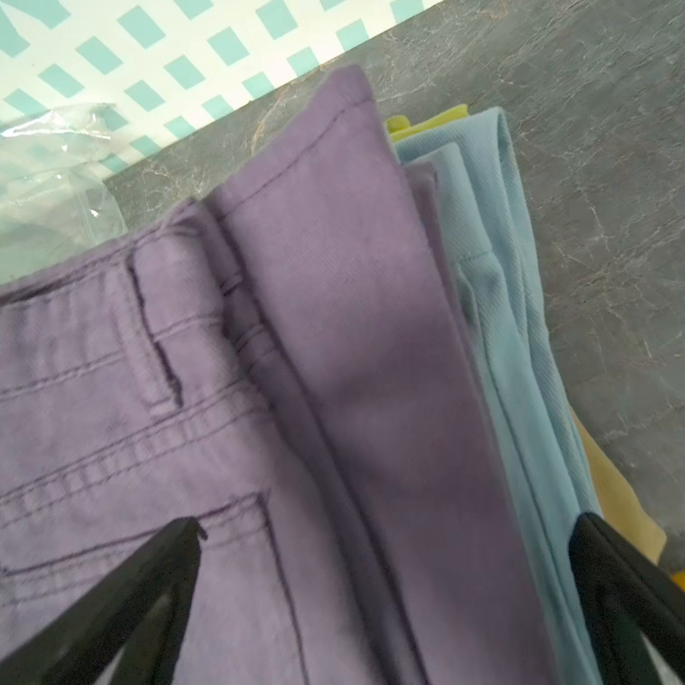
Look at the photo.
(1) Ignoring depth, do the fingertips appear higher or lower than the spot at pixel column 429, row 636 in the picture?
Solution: higher
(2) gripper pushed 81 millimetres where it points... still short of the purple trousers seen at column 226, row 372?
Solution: nope
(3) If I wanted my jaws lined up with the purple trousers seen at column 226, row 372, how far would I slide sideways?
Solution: 51 millimetres left
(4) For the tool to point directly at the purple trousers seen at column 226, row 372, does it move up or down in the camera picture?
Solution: up
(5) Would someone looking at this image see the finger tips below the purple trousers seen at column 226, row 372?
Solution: yep
